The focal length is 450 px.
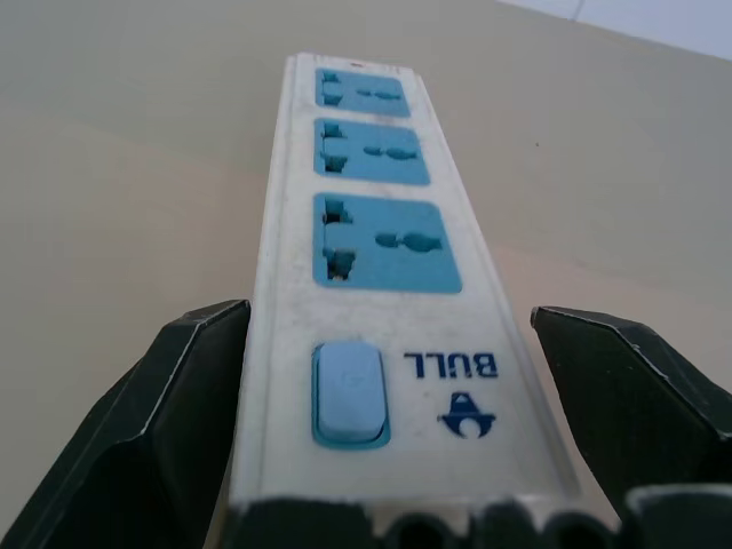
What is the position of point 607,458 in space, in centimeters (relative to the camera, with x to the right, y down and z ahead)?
(4.3, 3.2, 7.7)

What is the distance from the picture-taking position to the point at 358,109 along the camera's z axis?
143 mm

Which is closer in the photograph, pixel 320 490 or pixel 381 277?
pixel 320 490

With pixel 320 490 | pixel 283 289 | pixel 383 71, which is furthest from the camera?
pixel 383 71

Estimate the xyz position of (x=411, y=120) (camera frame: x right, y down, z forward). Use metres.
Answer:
(0.016, -0.049, 0.145)

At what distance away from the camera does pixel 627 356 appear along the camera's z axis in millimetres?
71

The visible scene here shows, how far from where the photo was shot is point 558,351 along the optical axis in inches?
3.76

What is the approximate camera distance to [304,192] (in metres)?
0.109

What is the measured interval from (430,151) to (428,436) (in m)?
0.089

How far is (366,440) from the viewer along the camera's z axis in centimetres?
6.8

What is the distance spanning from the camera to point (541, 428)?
71 mm

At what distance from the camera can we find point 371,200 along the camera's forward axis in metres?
0.110

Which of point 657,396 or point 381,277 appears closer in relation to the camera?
point 657,396

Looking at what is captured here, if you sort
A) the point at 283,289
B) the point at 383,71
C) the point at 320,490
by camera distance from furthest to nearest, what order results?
the point at 383,71
the point at 283,289
the point at 320,490

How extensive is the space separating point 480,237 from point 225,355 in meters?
0.064

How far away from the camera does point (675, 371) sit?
2.56 inches

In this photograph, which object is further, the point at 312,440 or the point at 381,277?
the point at 381,277

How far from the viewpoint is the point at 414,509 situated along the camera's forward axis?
0.206 feet

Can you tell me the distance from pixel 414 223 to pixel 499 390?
0.148ft

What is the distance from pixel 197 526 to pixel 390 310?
48 millimetres

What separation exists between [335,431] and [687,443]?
0.048 meters

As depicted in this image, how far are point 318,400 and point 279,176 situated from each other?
0.063 metres

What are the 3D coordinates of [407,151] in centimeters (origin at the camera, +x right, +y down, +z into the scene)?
(1.4, -3.5, 13.1)
